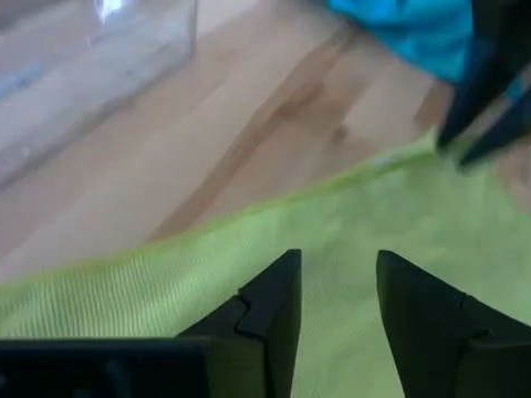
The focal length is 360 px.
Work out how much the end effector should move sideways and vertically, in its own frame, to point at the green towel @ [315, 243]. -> 6 millimeters left; 37 millimeters down.
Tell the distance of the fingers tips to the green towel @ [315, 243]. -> 96 millimeters.
